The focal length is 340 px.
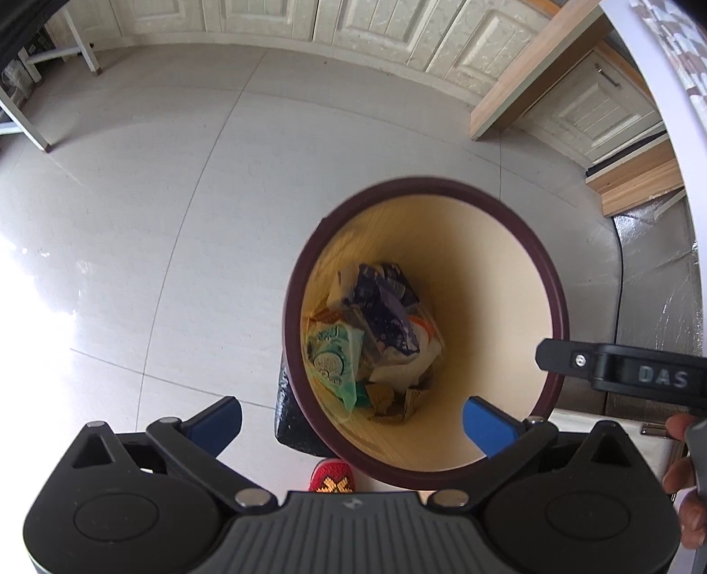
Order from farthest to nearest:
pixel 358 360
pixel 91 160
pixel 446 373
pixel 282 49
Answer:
1. pixel 282 49
2. pixel 91 160
3. pixel 446 373
4. pixel 358 360

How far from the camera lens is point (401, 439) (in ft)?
0.988

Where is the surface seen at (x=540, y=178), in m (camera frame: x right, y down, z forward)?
(0.607, -0.372, 0.938)

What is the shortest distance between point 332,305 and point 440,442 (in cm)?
18.4

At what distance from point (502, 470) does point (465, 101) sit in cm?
112.9

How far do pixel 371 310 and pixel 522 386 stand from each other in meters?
0.182

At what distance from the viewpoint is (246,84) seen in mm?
800

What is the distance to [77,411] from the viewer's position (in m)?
0.568

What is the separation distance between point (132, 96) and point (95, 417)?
0.906 metres

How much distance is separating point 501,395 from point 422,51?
91.6 cm

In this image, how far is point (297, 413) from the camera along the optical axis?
1.491 ft

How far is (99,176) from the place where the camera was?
0.676m

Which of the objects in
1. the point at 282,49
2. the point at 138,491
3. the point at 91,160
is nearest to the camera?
the point at 138,491

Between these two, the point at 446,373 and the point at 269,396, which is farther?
the point at 269,396

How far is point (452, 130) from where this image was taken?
89.5 centimetres

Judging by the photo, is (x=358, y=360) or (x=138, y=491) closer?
(x=138, y=491)

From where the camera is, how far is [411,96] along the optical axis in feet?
2.924

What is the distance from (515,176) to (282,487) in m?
1.064

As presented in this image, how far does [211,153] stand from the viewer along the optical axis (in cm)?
74.5

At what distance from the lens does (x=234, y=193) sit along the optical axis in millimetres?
738

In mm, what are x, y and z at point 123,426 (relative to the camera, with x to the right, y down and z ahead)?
(-533, 305, 591)

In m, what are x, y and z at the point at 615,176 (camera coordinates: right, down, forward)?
(0.923, -0.424, 0.873)

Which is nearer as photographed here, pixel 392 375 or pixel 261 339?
pixel 392 375
